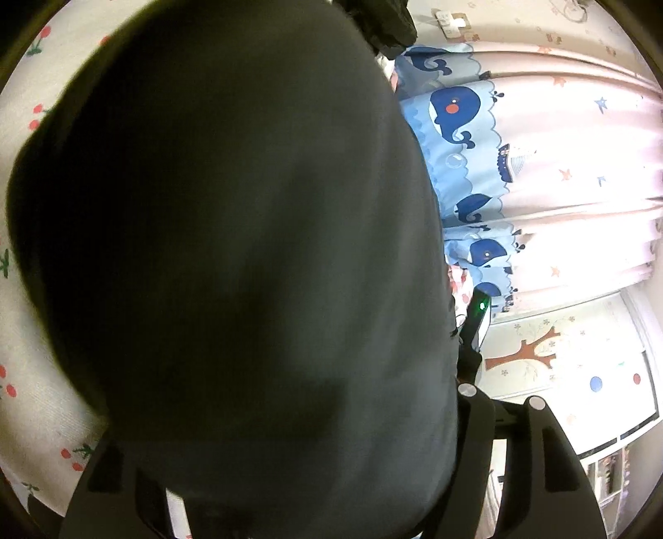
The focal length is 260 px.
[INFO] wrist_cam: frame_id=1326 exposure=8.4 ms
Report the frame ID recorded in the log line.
Frame ID 1326
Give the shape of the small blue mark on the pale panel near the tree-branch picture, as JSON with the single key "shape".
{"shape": "circle"}
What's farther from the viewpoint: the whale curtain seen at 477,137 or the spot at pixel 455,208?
The spot at pixel 455,208
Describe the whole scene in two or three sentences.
A large black piece of fabric fills much of the view, in front of a pale bedsheet printed with red cherries. On the right, a pale pink curtain with a blue border shows whales, a boat and stars. Beyond it are a pale panel with a tree-branch picture and some white shelving, and the room appears turned on its side.
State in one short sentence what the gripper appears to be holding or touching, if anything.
The gripper appears to be touching a large piece of black fabric.
